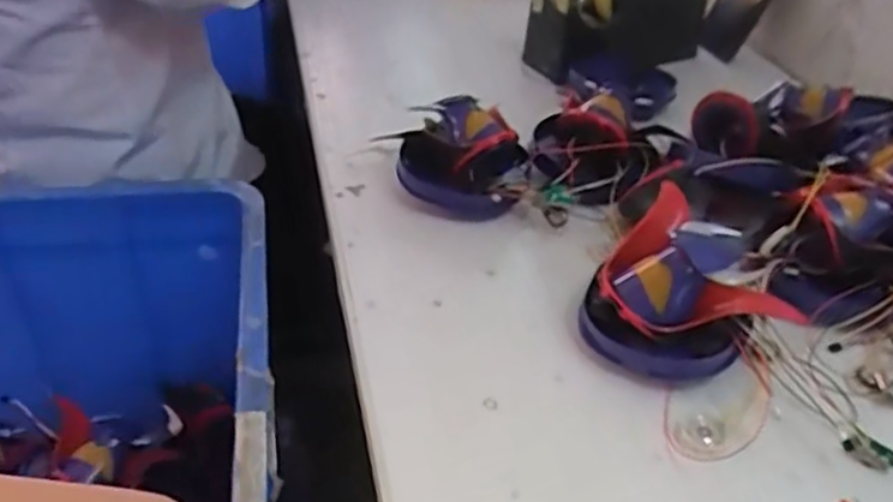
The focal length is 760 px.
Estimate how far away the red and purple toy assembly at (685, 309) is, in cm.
49.1
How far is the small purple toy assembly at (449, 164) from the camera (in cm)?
62.3
